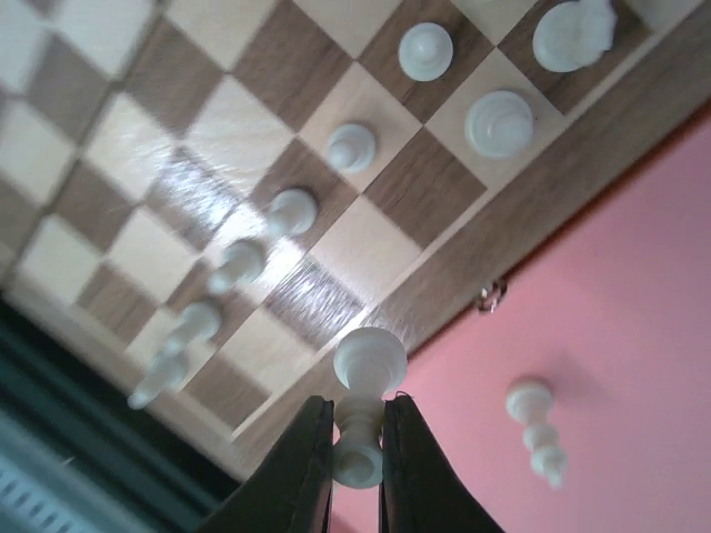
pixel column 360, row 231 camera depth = 15.6 cm
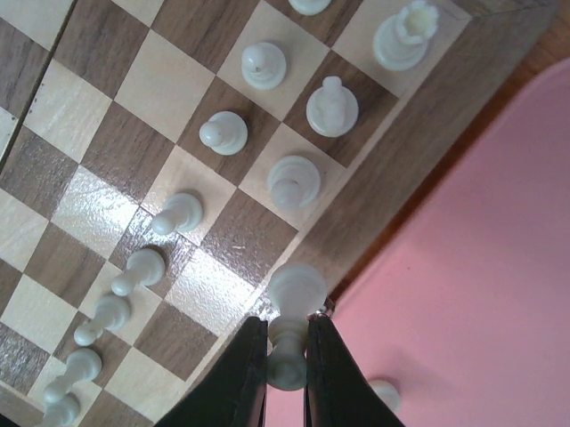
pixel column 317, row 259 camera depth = 14.1 cm
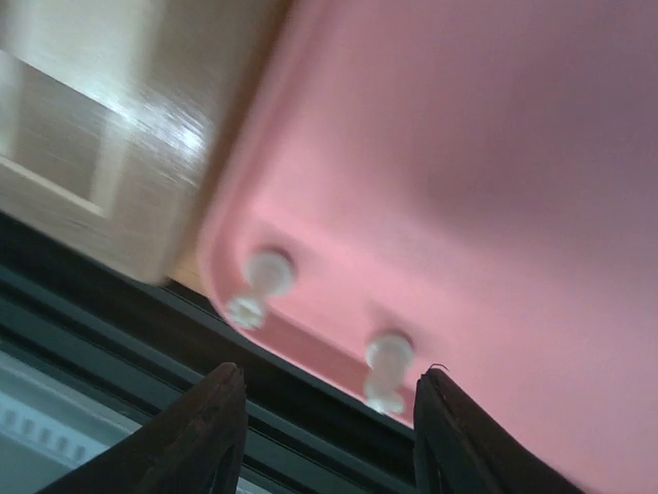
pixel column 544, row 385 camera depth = 14.8 cm
